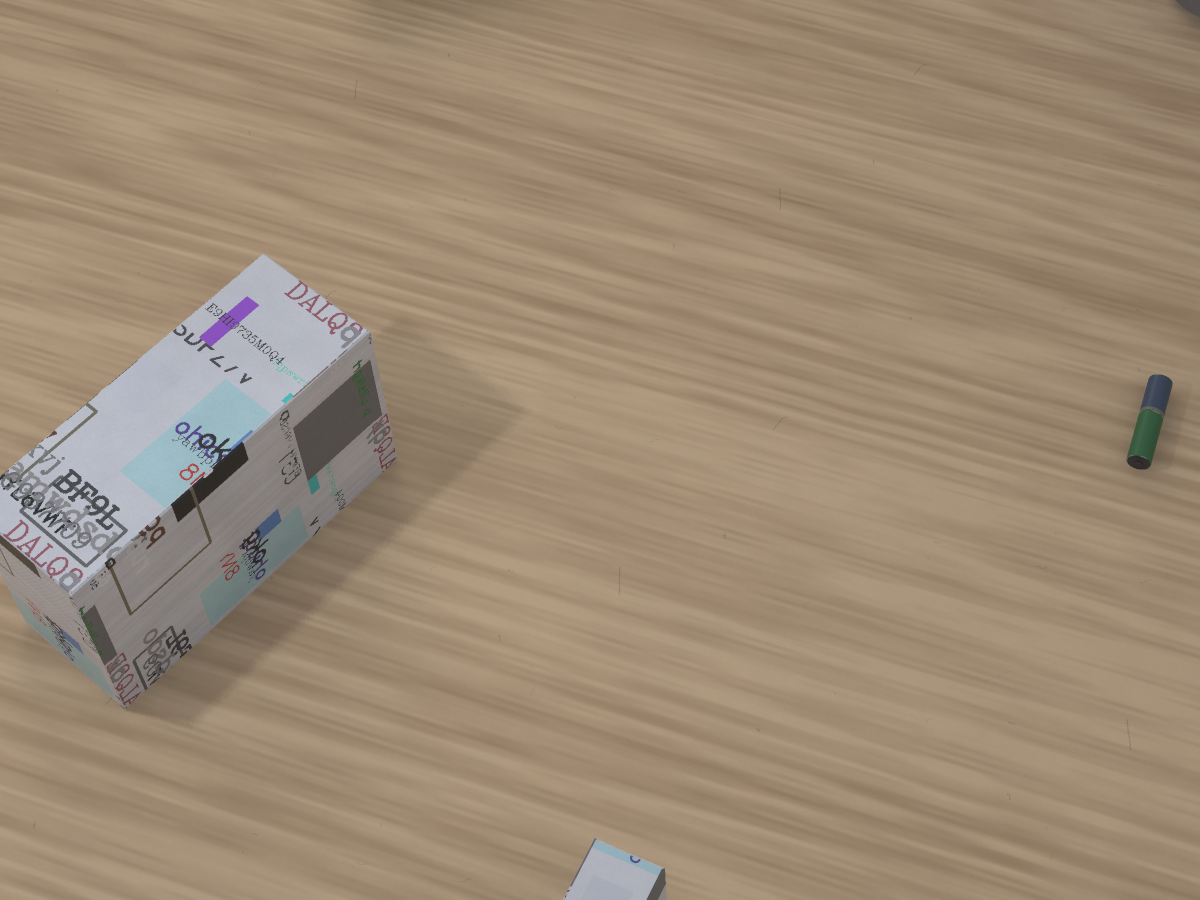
[request] dist the point at (35, 554) to the box seen at (193, 478)?
[reply] It's about 6.5 cm.
[request] Can you tell how far the box seen at (193, 478) is from the camera?
[reply] 90.2 cm or so.
[request] Depth estimate for the point at (289, 422), please.
[reply] The point at (289, 422) sits about 92.8 cm away.
[request] Give the depth of the battery seen at (1149, 422) relative to the camera.
[reply] 99.6 cm or so.
[request] Could you estimate how far the point at (61, 878) is from the camera?
[reply] 91.6 cm from the camera.
